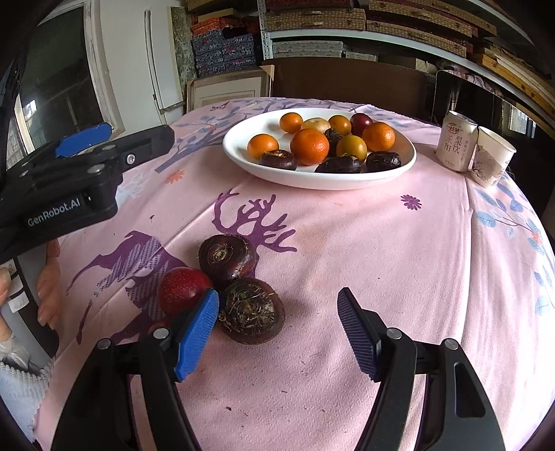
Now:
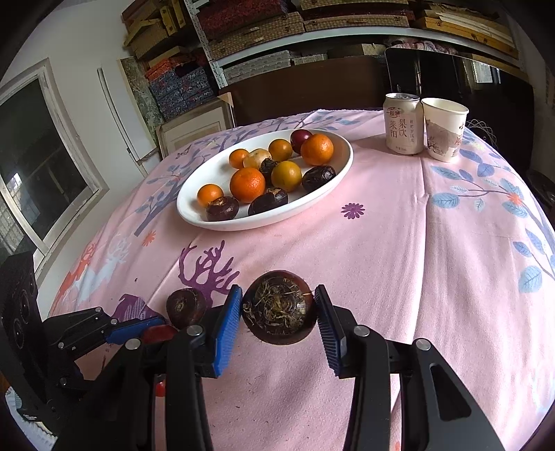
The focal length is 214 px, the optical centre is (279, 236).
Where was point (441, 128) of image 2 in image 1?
[491, 157]
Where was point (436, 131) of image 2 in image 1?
[485, 158]
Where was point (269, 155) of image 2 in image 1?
[330, 127]
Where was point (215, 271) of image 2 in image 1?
[264, 224]
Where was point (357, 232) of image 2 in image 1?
[416, 223]
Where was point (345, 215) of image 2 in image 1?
[405, 204]
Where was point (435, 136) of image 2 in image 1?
[483, 162]
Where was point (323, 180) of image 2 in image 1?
[392, 165]
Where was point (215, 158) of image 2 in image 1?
[263, 116]
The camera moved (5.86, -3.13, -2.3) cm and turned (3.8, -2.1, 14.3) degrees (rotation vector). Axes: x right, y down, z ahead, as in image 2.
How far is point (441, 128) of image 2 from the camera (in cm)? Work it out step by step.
Match in image 1: (491, 157)
Lens distortion: too large to triangulate
Estimated depth ≈ 19.7 cm
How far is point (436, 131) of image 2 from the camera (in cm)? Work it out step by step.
Match in image 1: (485, 158)
Lens distortion: too large to triangulate
Estimated depth ≈ 20.8 cm
